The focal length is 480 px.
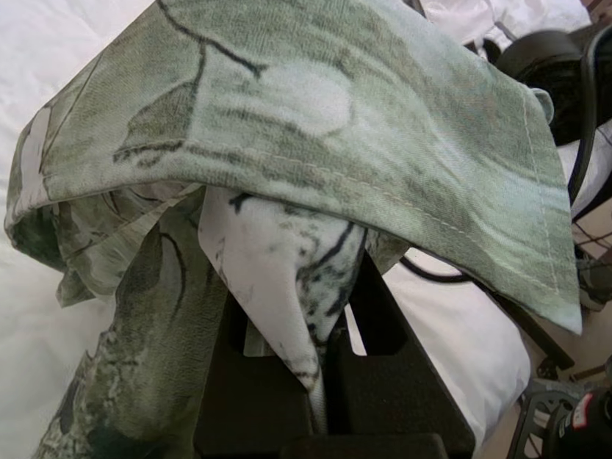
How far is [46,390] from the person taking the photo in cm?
37.9

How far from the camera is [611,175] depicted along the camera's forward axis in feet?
4.531

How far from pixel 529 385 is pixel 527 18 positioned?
2.880 ft

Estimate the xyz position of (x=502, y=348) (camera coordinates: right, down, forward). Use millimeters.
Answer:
(247, 152, 639)

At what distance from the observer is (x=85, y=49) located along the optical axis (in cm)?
61.4

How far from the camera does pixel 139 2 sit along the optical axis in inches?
27.28

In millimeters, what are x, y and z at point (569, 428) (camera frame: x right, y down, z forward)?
(281, 216, 547)

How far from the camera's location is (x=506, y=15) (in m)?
1.130

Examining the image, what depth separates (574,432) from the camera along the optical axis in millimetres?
538

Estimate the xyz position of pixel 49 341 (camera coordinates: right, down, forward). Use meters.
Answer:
(-0.227, 0.100, 0.398)

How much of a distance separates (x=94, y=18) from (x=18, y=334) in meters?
0.471

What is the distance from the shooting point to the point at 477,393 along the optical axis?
58.8cm

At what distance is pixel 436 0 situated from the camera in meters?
1.048

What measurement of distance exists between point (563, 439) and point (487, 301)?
0.180m

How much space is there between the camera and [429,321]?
0.601 meters
